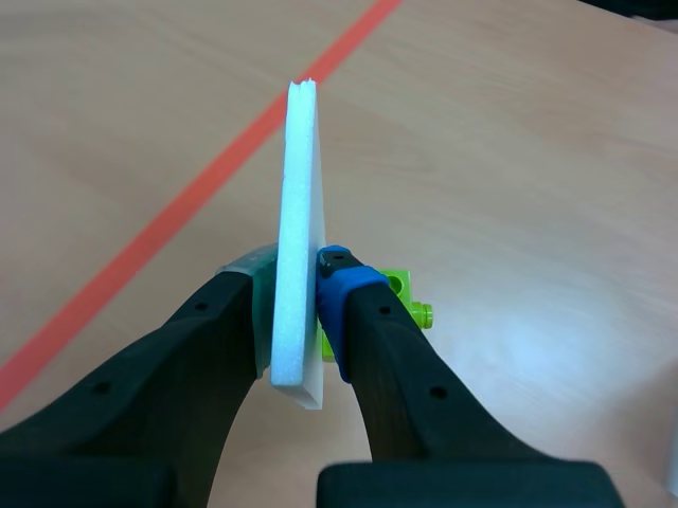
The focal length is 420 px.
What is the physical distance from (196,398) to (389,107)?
31.2 cm

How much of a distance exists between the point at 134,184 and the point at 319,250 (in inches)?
9.09

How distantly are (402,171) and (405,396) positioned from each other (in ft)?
0.871

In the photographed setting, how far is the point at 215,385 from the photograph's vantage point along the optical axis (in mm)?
86

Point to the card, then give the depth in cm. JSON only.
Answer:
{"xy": [300, 211], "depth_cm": 9.5}

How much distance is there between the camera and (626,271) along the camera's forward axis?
0.279 m

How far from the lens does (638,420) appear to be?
9.09 inches

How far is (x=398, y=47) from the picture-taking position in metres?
0.386

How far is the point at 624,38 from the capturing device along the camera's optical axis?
16.05 inches

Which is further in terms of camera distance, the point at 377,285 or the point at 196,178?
the point at 196,178

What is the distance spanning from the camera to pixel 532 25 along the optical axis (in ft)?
1.352

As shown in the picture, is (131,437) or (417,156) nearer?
(131,437)

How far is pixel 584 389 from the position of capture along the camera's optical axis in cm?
23.9

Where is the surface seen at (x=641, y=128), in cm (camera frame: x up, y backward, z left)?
(10.5, -34.8, -25.2)

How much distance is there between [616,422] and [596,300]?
76mm

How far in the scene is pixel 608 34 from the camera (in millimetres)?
410

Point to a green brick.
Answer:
(409, 296)

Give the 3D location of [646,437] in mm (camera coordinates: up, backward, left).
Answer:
(-103, -227, -167)

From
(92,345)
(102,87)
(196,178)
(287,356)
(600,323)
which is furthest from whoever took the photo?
(102,87)
